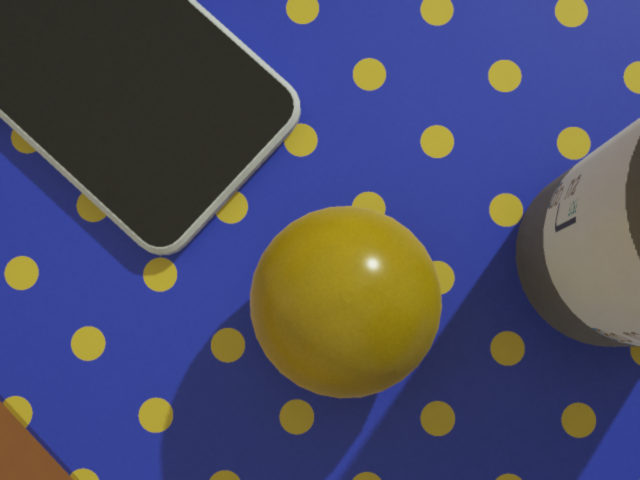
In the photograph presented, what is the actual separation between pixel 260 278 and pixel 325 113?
0.242 feet

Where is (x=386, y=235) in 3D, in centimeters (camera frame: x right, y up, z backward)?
(1.9, 0.1, -27.0)

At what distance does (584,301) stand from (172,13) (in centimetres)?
16.2

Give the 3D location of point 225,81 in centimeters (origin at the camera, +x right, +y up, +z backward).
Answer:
(-3.1, 5.2, -31.6)

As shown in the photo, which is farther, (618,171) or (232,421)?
(232,421)

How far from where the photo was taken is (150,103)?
315mm

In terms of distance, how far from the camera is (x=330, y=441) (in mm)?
311

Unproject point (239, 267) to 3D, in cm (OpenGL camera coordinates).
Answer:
(-2.6, -0.9, -31.7)

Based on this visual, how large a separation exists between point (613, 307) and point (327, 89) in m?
0.13

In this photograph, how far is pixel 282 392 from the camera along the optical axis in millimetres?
313

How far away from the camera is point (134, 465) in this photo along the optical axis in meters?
0.31

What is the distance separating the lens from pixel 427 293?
0.27 m

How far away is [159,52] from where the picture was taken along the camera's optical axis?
0.32m

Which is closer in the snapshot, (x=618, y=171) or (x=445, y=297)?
(x=618, y=171)

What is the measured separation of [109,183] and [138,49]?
0.149 feet

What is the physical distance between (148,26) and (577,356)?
0.18 metres

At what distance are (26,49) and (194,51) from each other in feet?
0.18

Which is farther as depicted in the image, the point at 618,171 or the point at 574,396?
the point at 574,396

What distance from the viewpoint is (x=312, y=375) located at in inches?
10.59

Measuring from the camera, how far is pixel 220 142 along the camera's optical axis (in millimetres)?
313

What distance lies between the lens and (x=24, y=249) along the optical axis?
1.042 ft
